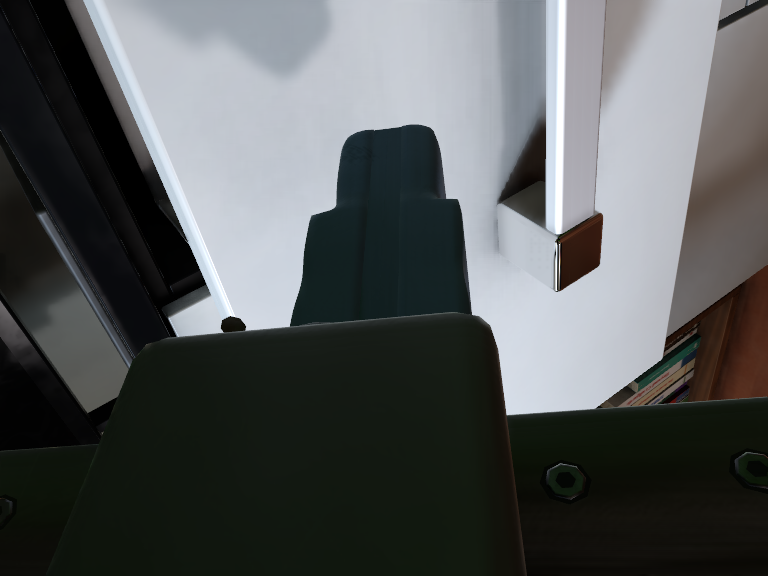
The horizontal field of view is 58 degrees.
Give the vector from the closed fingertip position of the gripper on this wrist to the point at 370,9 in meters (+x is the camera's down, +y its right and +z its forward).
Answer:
(-0.048, -0.007, 0.022)

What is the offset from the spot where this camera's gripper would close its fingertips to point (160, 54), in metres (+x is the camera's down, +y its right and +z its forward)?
(-0.028, -0.053, -0.002)

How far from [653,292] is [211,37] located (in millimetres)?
262

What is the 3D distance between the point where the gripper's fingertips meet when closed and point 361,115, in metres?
0.04

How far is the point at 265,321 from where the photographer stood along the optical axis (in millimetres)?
210

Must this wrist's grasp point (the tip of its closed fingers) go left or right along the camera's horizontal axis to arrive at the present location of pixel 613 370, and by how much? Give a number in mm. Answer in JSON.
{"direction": "right", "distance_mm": 118}

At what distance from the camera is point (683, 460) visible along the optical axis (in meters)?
0.07

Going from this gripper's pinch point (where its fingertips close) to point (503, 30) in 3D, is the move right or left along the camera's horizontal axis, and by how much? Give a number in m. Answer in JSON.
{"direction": "right", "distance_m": 0.033}

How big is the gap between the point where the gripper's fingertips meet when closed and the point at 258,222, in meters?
0.05

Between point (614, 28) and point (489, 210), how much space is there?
0.242 feet

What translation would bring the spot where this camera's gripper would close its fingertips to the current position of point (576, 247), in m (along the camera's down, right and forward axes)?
(0.011, 0.061, 0.073)

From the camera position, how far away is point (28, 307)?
3.065 ft

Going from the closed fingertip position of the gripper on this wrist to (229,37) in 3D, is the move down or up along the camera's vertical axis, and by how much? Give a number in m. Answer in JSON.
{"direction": "up", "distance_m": 0.034}

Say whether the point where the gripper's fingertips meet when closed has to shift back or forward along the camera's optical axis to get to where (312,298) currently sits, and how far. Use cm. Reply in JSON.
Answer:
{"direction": "back", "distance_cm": 4.8}

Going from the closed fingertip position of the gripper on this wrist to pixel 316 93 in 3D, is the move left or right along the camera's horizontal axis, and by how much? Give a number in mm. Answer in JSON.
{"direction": "left", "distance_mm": 21}

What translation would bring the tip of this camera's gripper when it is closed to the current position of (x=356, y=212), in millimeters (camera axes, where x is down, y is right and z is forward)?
(11, -8, -33)

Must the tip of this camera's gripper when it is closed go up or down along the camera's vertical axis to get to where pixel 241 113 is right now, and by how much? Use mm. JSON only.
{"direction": "up", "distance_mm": 19}

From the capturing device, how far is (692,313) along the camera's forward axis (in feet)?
3.34

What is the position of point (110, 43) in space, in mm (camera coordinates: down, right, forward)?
(-53, -59, 149)
